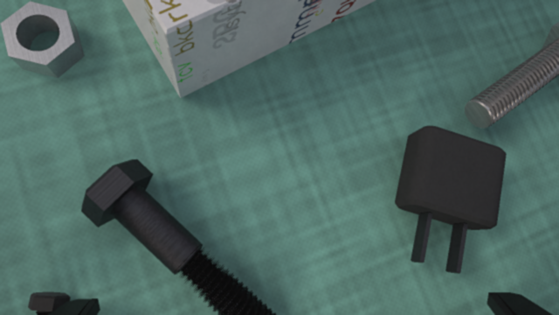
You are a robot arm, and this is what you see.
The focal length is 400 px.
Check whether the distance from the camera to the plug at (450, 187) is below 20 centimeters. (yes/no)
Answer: yes
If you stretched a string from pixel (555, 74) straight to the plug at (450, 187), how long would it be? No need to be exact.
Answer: 7 centimeters
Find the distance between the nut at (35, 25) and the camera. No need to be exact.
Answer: 13 centimeters
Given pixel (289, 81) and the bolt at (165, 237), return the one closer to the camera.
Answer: the bolt at (165, 237)
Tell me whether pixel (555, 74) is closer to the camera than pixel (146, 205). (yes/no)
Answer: no
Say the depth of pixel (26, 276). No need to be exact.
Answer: 12 centimeters
